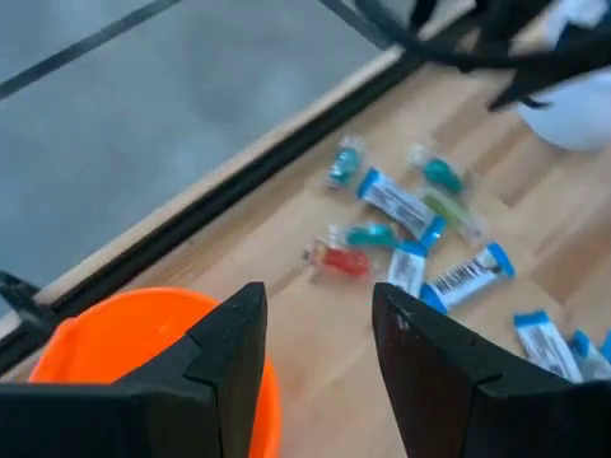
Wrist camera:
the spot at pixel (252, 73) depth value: 158.9 centimetres
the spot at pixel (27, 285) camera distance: 34.9 centimetres
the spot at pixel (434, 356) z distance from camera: 7.2 centimetres
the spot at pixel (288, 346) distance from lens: 35.7 centimetres
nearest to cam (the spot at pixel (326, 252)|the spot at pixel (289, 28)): The spot at pixel (326, 252)
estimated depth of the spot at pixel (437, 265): 39.5 centimetres
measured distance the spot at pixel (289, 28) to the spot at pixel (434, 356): 183.3 centimetres
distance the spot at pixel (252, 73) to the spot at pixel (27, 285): 140.2 centimetres
